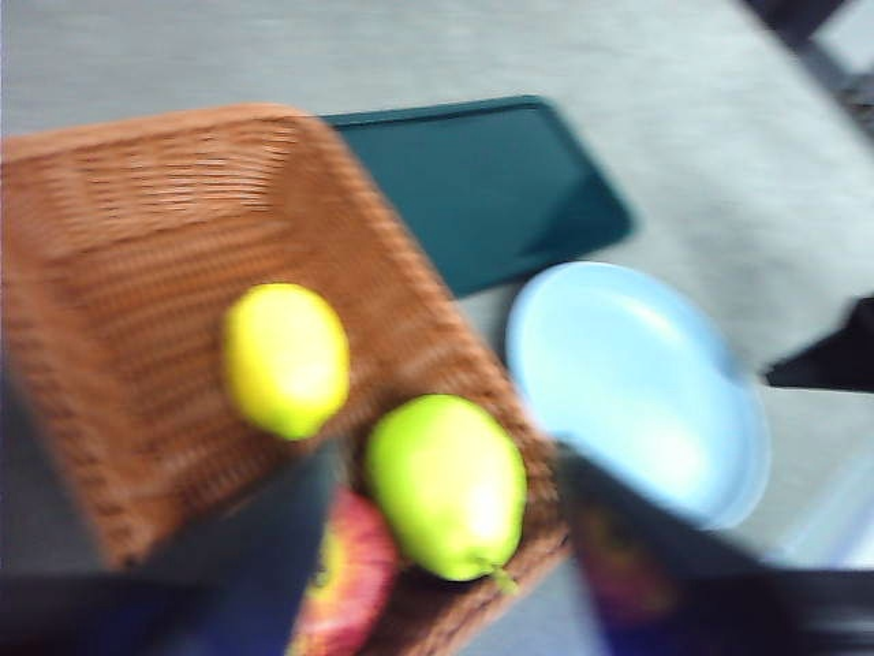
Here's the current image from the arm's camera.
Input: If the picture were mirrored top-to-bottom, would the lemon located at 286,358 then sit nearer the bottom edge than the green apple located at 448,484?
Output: yes
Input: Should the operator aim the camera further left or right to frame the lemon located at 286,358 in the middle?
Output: left
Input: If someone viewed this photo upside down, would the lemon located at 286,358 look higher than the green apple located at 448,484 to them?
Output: no
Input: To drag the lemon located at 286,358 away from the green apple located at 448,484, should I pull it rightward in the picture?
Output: no
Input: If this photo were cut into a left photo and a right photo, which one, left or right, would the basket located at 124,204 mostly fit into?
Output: left
